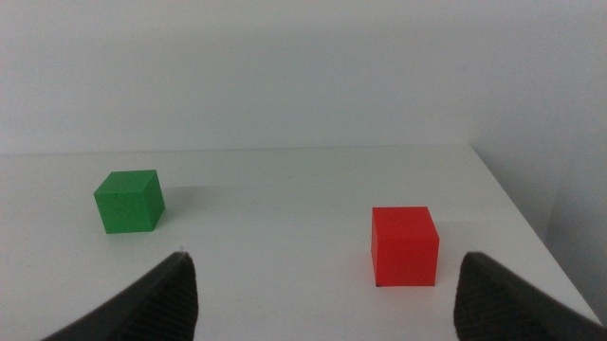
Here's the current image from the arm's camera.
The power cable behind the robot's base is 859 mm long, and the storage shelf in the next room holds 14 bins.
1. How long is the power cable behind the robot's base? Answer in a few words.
859 mm long
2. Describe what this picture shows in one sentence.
A green cube on the left and a red cube on the right sit on a plain pale surface, with two blurry dark gripper fingers at the bottom edge.
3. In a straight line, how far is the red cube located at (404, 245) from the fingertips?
0.245 m
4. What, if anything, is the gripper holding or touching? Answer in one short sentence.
The gripper isn't holding or touching anything.
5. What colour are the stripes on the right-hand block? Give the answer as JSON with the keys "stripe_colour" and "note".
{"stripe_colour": null, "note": "The right-hand block has no stripes; it is plain red."}
